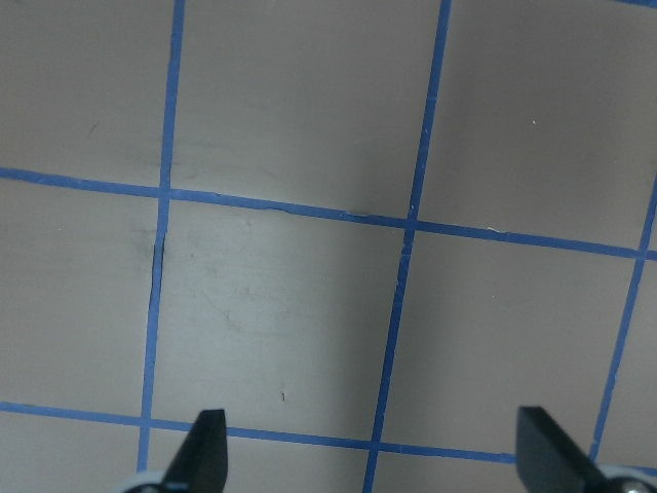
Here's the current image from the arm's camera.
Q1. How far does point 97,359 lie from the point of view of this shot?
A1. Looks like 47.8 centimetres.

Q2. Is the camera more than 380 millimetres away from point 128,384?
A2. yes

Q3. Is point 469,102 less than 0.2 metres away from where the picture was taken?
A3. no

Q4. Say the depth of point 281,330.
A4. Roughly 48.1 centimetres from the viewpoint.

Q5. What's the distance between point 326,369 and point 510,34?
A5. It comes to 37.1 centimetres.

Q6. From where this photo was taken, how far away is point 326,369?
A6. Looks like 48.9 centimetres.

